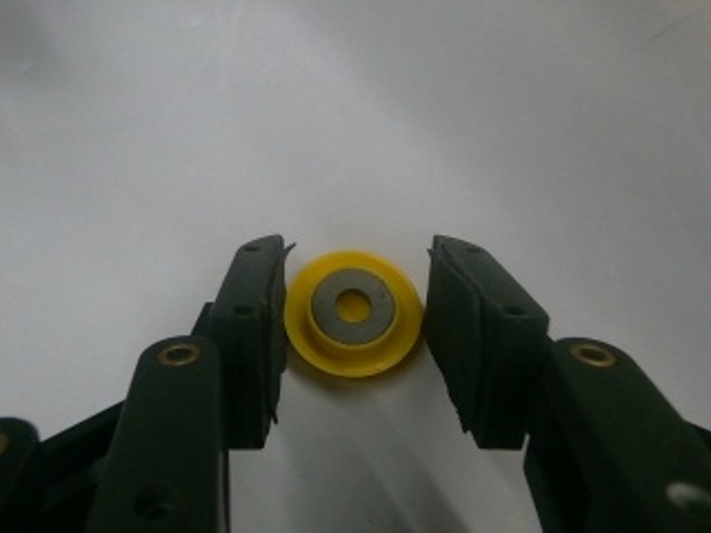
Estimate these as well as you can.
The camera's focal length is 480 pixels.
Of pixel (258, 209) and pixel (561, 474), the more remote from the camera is pixel (258, 209).
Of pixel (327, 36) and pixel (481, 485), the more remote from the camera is pixel (327, 36).
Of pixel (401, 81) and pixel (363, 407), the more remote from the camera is pixel (401, 81).
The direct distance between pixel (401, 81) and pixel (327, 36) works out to 3.1 cm.
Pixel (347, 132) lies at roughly 13.7 cm from the camera.
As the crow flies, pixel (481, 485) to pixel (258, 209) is 8.0 cm.
